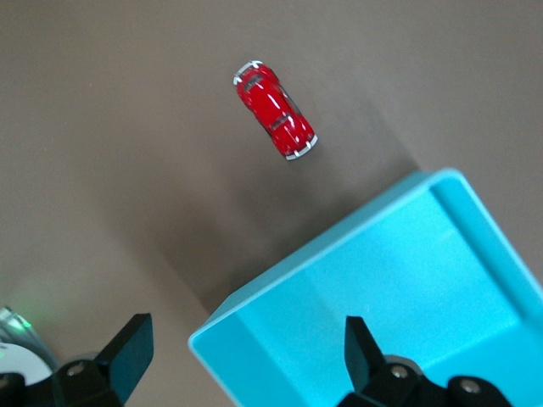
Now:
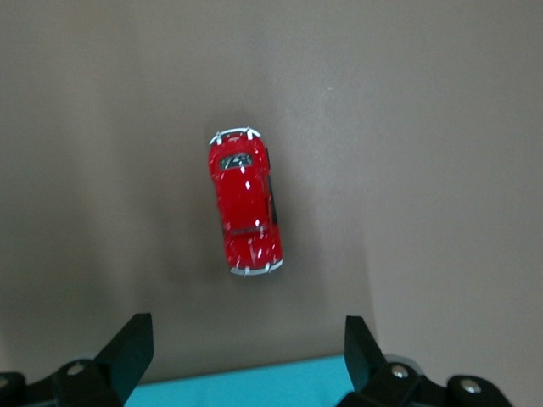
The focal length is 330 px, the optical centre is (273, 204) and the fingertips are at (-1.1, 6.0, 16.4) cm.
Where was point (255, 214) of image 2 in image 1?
[281, 109]
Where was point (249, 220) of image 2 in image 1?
[279, 115]
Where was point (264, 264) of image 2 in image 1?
[305, 143]
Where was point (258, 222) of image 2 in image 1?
[284, 113]
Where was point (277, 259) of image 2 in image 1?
[311, 135]
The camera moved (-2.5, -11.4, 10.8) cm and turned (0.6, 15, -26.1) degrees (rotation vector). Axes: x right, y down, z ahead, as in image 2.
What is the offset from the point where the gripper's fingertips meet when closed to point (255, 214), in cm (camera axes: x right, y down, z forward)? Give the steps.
Match in image 1: (281, 109)
Lens distortion: small
Without the rotation = (281, 109) rotated by (-0.6, -15, 26.1) degrees = (238, 105)
Shift in y = 105 - 214 = -109 px
Pixels from centre = 105 - 204 = -99 px
Depth = (focal length * move down - pixels from centre * move ahead) / shift = (330 * (-11.4) - (-99) * 10.8) / (-109) = (-3762 - (-1069.2)) / (-109) = -2692.8 / (-109) = 24.7 cm
Right of the camera = (x - centre x) * depth / focal length = (255 - 273) * 24.7 / 330 = -1.3 cm
Down from the camera = (y - centre y) * depth / focal length = (214 - 204) * 24.7 / 330 = 0.7 cm
Offset = (right, down, depth) - fingertips = (-1.3, 0.7, 24.7) - (-1.1, 6.0, 16.4) = (-0.2, -5.3, 8.3) cm
Would closing now pinch that exact spot? no
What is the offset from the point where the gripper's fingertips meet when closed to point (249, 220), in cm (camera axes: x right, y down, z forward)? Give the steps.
Match in image 1: (279, 115)
Lens distortion: small
Without the rotation = (279, 115) rotated by (-0.6, -15, 26.1) degrees = (233, 110)
Shift in y = 110 - 220 = -110 px
Pixels from centre = 110 - 204 = -94 px
Depth = (focal length * move down - pixels from centre * move ahead) / shift = (330 * (-11.4) - (-94) * 10.8) / (-110) = (-3762 - (-1015.2)) / (-110) = -2746.8 / (-110) = 25.0 cm
Right of the camera = (x - centre x) * depth / focal length = (249 - 273) * 25.0 / 330 = -1.8 cm
Down from the camera = (y - centre y) * depth / focal length = (220 - 204) * 25.0 / 330 = 1.2 cm
Offset = (right, down, depth) - fingertips = (-1.8, 1.2, 25.0) - (-1.1, 6.0, 16.4) = (-0.7, -4.8, 8.6) cm
Would closing now pinch that exact spot? no
